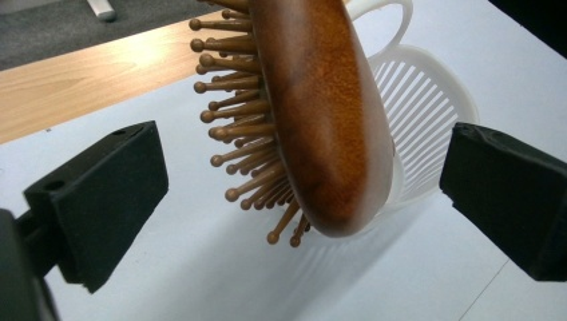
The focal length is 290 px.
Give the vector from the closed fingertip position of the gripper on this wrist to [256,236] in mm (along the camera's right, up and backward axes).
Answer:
(-26, -62, -113)

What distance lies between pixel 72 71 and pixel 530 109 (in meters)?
0.509

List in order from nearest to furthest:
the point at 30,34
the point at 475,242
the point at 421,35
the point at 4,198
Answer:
the point at 4,198 → the point at 475,242 → the point at 421,35 → the point at 30,34

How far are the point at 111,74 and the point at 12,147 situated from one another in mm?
111

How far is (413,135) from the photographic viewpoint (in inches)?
9.33

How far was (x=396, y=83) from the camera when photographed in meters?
0.229

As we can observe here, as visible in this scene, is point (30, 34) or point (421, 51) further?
point (30, 34)

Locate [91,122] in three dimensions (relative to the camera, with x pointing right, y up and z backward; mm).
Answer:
(-161, 32, -241)

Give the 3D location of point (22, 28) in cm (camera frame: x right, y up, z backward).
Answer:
(-99.0, 50.0, -109.4)

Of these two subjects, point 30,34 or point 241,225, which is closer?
point 241,225

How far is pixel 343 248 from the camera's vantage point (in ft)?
0.746

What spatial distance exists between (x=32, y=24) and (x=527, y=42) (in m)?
1.527

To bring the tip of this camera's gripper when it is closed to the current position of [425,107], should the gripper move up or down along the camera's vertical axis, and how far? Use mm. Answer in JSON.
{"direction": "up", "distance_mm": 36}

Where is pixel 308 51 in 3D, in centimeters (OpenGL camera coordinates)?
(0.4, 2.0, -5.2)

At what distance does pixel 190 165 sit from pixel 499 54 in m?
0.420

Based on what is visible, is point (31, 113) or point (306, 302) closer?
point (306, 302)

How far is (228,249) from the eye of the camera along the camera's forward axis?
21.2 centimetres

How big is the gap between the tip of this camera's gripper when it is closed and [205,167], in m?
0.149

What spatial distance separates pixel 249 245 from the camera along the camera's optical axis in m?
0.216

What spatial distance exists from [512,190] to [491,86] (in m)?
0.359

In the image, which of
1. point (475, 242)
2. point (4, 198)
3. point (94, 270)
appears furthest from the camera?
point (475, 242)

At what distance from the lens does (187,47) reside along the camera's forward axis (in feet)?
1.063

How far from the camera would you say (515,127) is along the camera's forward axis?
324mm

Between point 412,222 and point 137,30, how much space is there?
4.244 ft

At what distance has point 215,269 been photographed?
0.204m

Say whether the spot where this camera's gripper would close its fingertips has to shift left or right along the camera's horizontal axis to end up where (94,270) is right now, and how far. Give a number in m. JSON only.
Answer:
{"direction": "left", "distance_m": 0.045}

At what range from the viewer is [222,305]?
194 millimetres
